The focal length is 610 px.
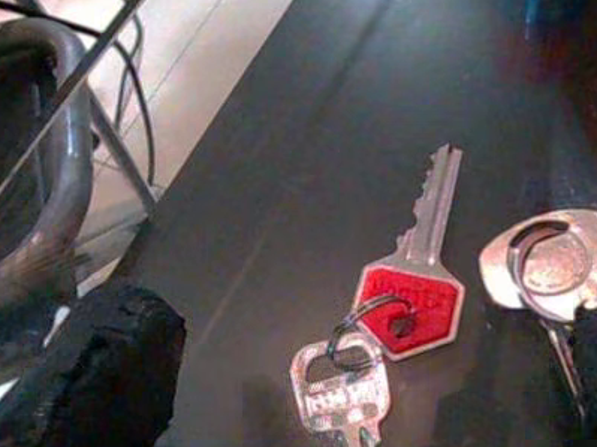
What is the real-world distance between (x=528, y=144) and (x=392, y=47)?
6.0 cm

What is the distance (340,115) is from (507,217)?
6.5cm

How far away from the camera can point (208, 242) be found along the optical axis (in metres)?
0.19

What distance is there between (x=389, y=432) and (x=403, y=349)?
2.2cm

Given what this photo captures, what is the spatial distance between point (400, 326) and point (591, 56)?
0.10m

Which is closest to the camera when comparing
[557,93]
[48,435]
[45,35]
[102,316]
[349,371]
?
[48,435]

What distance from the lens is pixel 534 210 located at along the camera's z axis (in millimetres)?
151

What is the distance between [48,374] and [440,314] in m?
0.09

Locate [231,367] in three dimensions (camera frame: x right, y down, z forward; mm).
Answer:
(-18, 39, 165)

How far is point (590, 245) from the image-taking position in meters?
0.12

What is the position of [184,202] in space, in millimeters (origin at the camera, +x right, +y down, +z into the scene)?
(-37, -7, 203)

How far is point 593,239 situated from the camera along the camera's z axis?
120 millimetres

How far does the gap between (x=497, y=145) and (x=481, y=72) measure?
0.088 feet

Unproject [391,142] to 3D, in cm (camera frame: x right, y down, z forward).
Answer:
(2.7, -2.4, 17.9)

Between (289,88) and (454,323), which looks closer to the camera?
(454,323)

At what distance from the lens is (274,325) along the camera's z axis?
16.6cm

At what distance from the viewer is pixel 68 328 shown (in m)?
0.08

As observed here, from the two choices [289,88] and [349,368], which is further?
[289,88]

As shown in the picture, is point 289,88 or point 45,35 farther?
point 45,35

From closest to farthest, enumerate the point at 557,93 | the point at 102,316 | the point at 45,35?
1. the point at 102,316
2. the point at 557,93
3. the point at 45,35

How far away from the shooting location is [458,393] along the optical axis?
0.14 meters

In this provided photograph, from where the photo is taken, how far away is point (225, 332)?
17.1 cm

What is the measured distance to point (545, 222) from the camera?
0.414 ft
